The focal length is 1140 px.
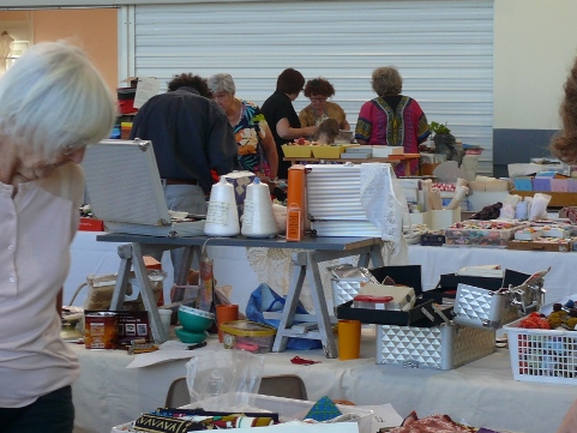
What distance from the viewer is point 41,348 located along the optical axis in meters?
2.23

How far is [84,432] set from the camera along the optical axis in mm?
3355

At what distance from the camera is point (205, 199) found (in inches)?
229

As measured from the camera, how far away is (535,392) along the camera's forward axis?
111 inches

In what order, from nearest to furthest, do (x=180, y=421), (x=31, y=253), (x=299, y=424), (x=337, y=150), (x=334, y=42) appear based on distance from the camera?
(x=299, y=424) < (x=180, y=421) < (x=31, y=253) < (x=337, y=150) < (x=334, y=42)

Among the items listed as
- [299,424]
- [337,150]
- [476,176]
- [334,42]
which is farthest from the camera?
[334,42]

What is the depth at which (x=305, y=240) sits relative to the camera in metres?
3.25

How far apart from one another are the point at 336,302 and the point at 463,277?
0.40 m

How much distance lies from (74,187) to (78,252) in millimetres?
3892

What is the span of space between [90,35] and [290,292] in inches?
545

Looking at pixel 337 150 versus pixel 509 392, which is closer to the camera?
pixel 509 392

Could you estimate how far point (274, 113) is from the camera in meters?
8.32

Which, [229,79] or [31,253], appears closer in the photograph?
[31,253]

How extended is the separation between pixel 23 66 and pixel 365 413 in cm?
82

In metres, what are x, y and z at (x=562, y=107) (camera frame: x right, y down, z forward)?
(0.37, -0.15, 1.52)

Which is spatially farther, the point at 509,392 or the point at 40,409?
the point at 509,392

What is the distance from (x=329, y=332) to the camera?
3.21 meters

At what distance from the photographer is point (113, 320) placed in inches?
135

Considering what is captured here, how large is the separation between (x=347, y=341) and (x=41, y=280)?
3.74 ft

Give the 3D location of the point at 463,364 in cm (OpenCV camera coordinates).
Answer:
(48, 40, 306)

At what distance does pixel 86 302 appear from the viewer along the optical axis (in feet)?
11.9

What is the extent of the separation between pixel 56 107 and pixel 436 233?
366 cm

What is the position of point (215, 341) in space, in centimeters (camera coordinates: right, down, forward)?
(-22, 37, 343)
